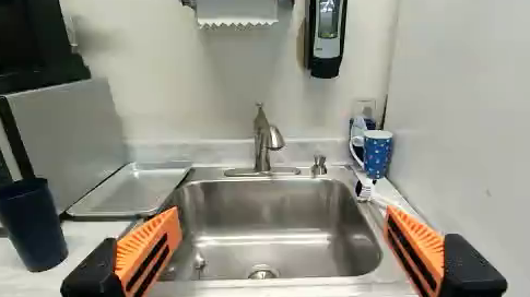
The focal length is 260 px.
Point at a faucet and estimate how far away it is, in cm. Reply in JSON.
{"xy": [268, 139], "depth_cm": 65.8}
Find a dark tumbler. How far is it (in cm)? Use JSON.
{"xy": [23, 204], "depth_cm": 45.1}
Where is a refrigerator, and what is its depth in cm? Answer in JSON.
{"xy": [502, 117], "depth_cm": 40.8}
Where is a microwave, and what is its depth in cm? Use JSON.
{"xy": [59, 133], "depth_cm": 62.2}
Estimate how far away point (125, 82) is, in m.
0.88
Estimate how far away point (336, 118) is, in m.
0.94
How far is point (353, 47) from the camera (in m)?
0.85
